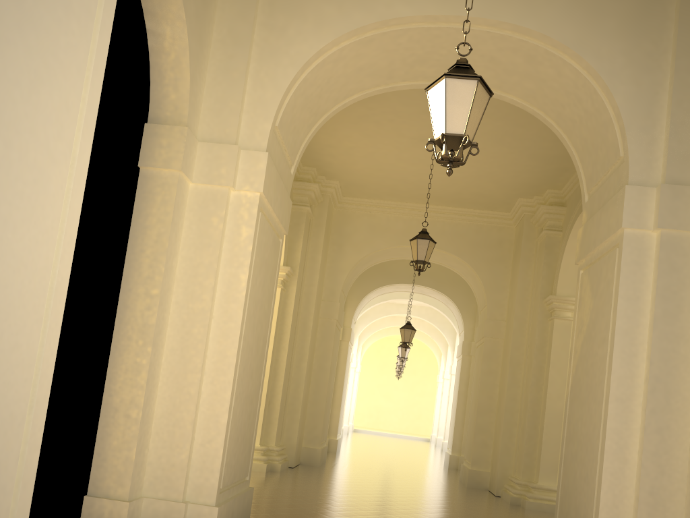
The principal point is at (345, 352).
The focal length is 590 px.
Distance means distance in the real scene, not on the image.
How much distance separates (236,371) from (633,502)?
13.0ft

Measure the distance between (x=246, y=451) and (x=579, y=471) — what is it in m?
3.63

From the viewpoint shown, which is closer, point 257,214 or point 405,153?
point 257,214

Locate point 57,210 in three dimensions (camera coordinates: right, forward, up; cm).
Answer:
(-129, 264, 64)

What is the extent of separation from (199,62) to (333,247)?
8871 mm

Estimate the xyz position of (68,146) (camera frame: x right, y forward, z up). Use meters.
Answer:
(-1.25, 2.66, 0.93)

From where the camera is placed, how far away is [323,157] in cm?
1233

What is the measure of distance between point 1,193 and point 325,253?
12.1 metres

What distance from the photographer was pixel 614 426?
5.52 meters

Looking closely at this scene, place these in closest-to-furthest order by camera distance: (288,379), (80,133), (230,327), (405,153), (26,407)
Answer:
(26,407) < (80,133) < (230,327) < (405,153) < (288,379)

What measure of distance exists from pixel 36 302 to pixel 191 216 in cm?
357

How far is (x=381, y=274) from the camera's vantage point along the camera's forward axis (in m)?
19.0

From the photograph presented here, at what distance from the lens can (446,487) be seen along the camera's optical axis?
13292mm

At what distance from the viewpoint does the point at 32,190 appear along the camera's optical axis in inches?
96.6

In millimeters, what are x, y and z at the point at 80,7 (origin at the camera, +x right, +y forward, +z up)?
(-1179, 2631, 1539)

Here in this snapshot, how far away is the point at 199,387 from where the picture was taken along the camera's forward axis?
5791 millimetres

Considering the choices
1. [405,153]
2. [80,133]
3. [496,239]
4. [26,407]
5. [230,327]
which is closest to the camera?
[26,407]

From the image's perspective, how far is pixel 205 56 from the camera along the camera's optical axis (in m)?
5.97

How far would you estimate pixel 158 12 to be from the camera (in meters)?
5.39

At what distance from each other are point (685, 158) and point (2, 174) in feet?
18.9

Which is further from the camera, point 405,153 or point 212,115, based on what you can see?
point 405,153

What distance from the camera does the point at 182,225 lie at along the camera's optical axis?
592cm

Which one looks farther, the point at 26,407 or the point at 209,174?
the point at 209,174
